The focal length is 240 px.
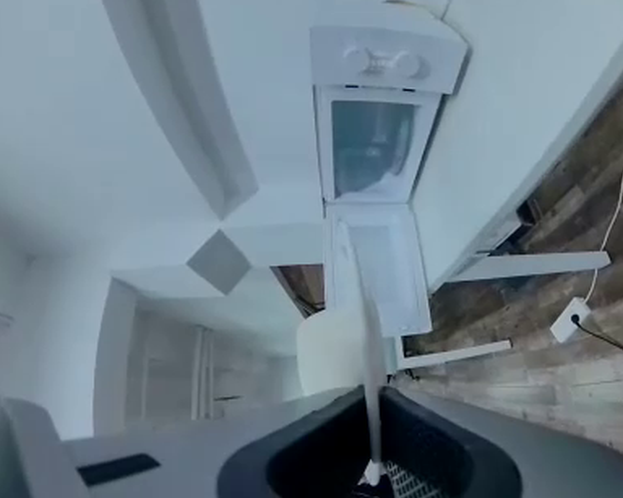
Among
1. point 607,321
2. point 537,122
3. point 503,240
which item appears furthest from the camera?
point 503,240

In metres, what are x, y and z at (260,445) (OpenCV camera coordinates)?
(-0.018, 0.054, 0.060)

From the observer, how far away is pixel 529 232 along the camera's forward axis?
905 millimetres

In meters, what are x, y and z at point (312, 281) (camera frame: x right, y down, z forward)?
(0.002, 0.270, 2.070)

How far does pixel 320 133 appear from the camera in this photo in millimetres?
482

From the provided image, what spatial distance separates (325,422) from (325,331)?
5.3 centimetres

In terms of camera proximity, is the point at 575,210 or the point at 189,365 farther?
the point at 189,365

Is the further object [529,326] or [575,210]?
[529,326]

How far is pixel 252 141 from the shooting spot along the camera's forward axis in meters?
0.903

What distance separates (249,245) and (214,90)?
26.23 inches

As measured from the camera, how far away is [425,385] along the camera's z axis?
2.509 meters

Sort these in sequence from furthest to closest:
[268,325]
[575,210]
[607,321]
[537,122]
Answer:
[268,325] > [575,210] > [607,321] > [537,122]

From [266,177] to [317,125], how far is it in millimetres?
627

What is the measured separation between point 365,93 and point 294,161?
0.601m

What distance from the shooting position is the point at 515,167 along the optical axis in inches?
8.87

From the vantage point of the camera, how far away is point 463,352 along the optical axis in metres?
1.082

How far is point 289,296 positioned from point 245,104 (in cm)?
151.0

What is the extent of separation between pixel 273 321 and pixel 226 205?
1.954m

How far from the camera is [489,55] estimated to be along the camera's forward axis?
0.243 m

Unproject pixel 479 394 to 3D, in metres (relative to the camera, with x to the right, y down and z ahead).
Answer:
(1.170, 1.092, 1.326)

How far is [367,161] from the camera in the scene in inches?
22.44

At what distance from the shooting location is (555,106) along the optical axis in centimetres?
14.8
